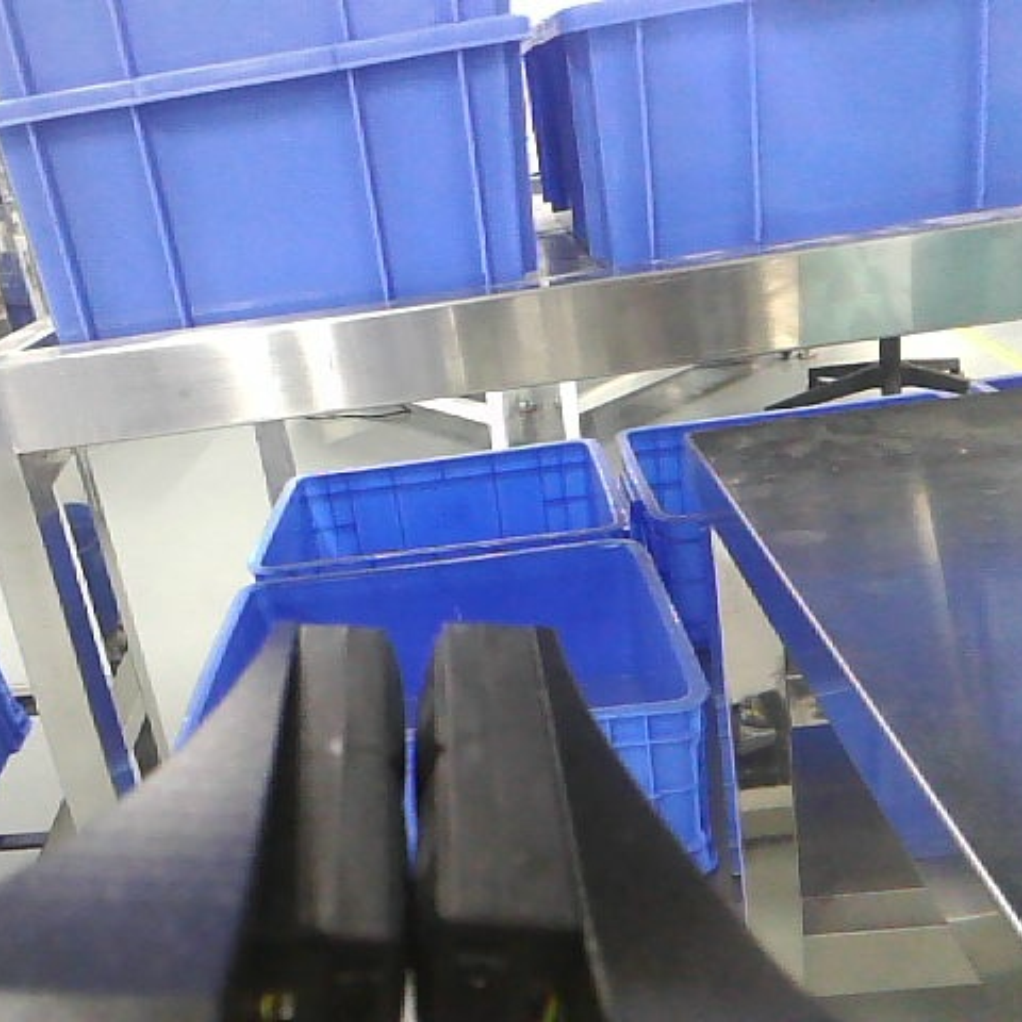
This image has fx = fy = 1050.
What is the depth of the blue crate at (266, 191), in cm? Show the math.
Real span ≈ 31.8 cm
Edges: (28, 231), (523, 148)
Span in pixels = √((523 − 28)² + (231 − 148)²) = 502 px
Distance from the camera = focal length × real span / span in pixels = 1050 × 31.8 / 502 = 66.5 cm
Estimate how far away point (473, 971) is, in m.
0.07
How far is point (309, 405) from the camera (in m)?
0.65
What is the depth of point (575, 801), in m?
0.09
